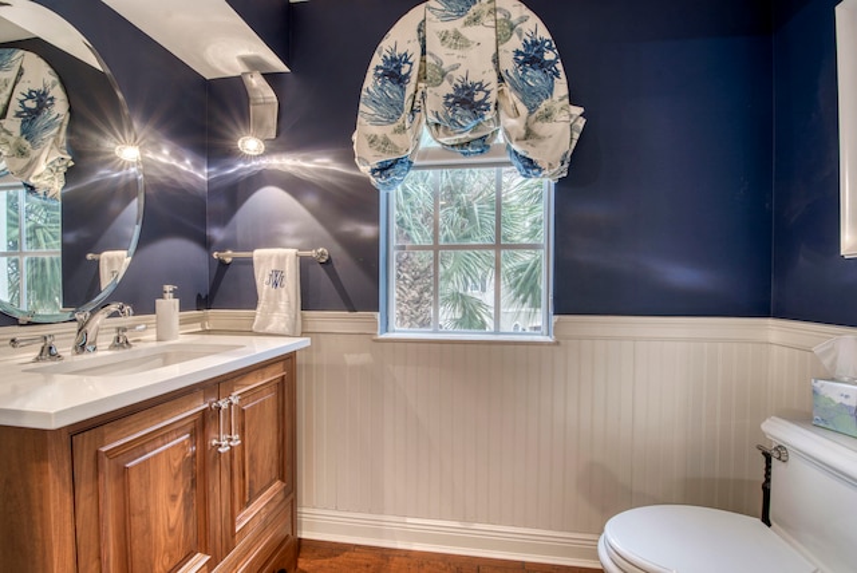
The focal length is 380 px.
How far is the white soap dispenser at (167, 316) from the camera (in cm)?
144.1
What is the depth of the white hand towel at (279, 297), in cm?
166.2
